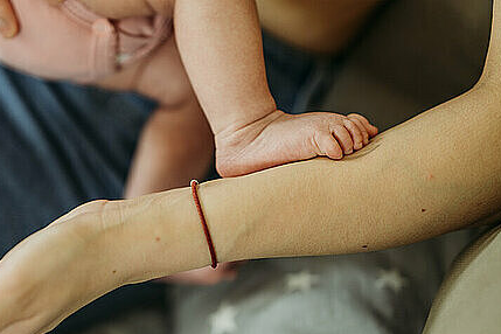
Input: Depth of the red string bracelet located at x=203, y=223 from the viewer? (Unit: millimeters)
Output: 617 mm
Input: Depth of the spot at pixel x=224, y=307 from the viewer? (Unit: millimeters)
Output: 814 mm
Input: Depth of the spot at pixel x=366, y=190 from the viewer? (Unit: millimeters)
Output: 611 mm
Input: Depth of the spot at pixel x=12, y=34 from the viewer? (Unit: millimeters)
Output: 719 mm
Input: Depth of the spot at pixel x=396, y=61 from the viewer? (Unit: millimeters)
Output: 803 mm
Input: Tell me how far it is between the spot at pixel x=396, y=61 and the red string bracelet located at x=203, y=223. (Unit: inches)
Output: 10.5 in
